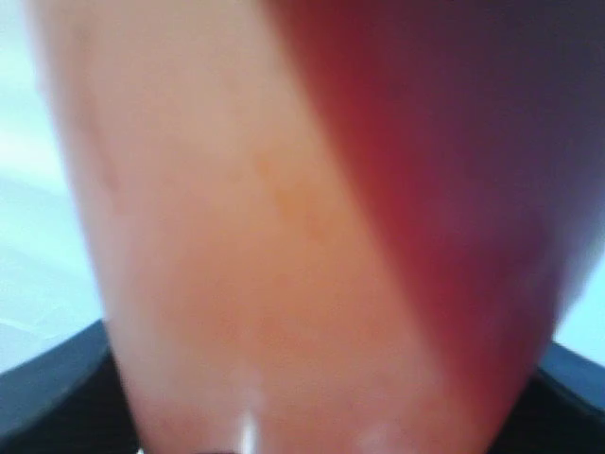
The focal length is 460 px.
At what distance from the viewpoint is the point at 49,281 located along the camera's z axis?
0.46m

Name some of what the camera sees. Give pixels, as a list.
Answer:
- bottle (285, 237)

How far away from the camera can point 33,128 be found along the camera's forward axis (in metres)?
0.39

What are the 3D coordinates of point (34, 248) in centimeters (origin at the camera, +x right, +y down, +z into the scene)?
(-25.2, 4.0, 44.5)

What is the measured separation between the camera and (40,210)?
422 mm

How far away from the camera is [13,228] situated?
443 millimetres

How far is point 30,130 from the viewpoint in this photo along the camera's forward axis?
1.269 ft

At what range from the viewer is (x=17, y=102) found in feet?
1.25

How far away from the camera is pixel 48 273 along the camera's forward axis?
0.46m

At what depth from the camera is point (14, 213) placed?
43.4 centimetres
